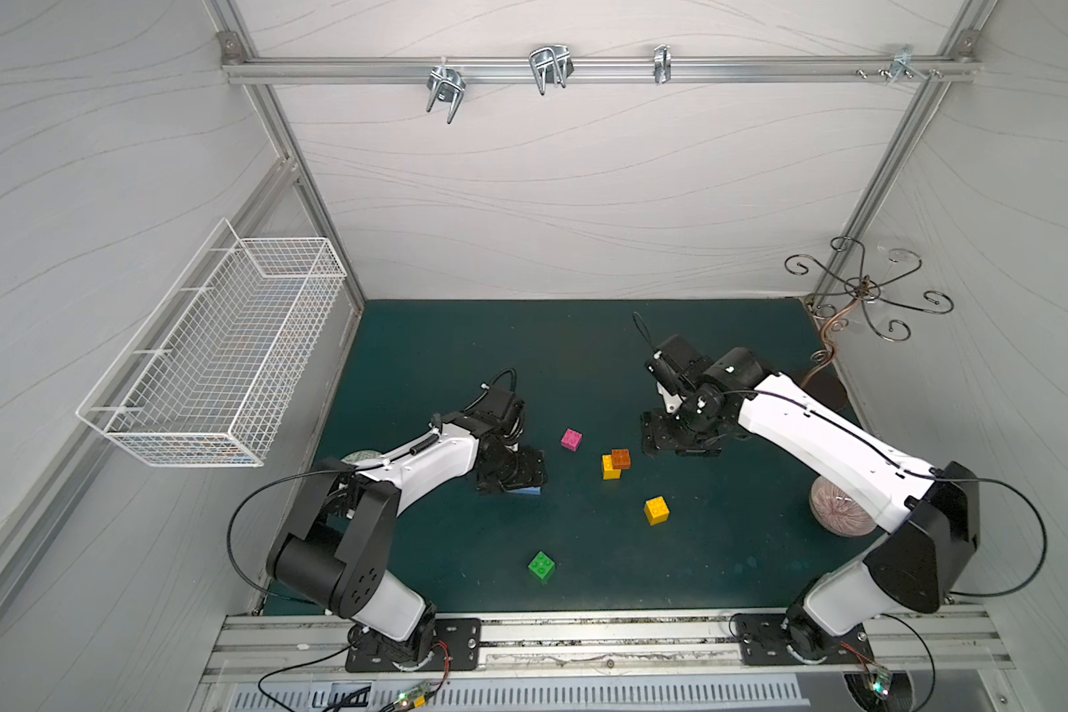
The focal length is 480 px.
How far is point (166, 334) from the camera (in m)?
0.638
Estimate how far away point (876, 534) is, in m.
0.809
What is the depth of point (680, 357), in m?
0.631
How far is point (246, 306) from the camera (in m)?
0.781
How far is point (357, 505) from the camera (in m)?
0.496
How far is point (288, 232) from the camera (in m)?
0.968
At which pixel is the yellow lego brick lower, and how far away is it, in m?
(656, 510), 0.856 m
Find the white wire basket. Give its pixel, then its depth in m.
(193, 372), 0.677 m
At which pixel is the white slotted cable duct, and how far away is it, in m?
(448, 693), 0.713 m
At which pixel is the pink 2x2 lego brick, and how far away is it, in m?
(571, 439), 0.962 m
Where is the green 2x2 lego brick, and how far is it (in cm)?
(541, 566), 79.3 cm
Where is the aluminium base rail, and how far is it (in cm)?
(919, 641), 68.8 cm
